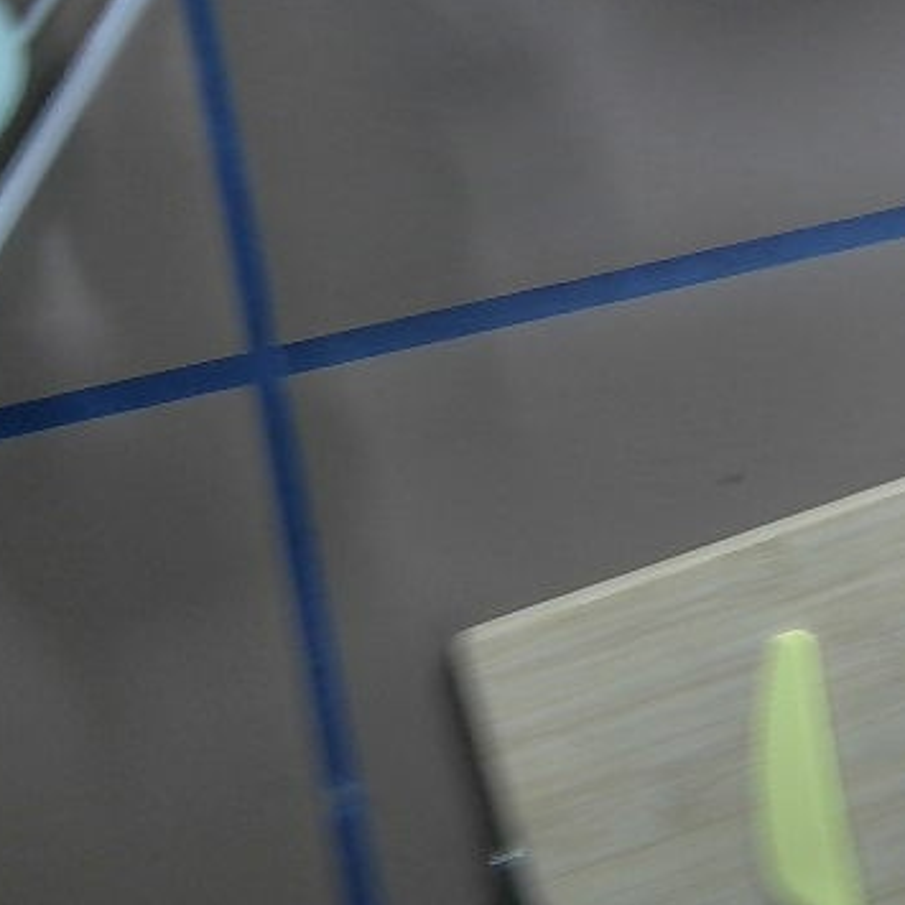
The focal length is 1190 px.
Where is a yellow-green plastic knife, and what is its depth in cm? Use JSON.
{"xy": [809, 791], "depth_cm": 35.2}
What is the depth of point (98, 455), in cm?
37.2
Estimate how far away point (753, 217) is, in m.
0.38
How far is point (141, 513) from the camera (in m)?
0.37
